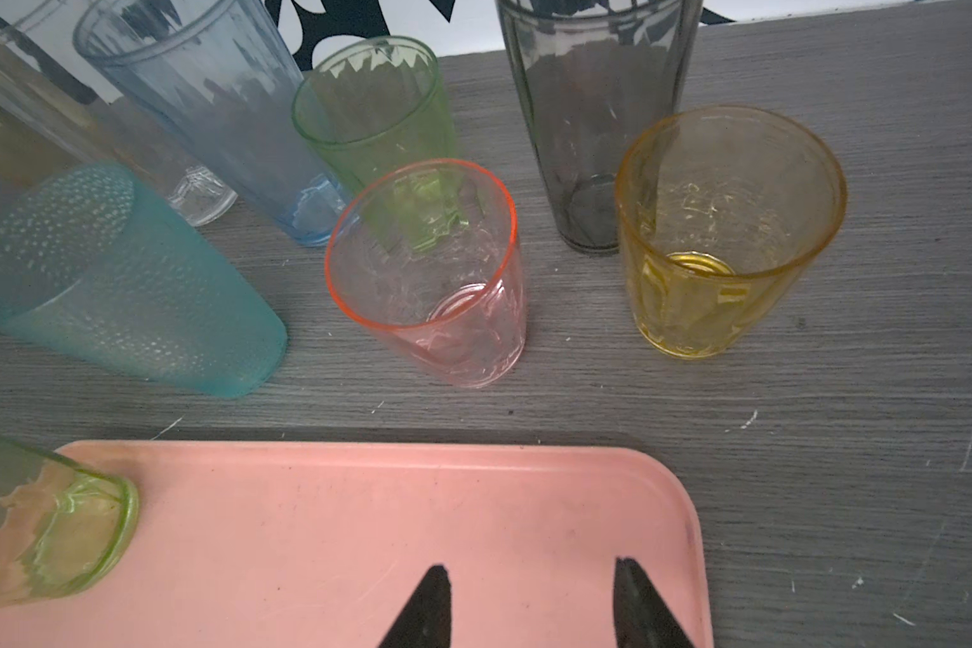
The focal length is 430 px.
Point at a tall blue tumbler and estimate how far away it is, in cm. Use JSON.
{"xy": [232, 65], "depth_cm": 20.7}
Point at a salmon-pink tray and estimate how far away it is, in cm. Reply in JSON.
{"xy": [245, 607], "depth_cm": 21.0}
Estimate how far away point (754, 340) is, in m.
0.231
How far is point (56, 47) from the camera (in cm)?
23.2
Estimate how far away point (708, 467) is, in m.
0.207
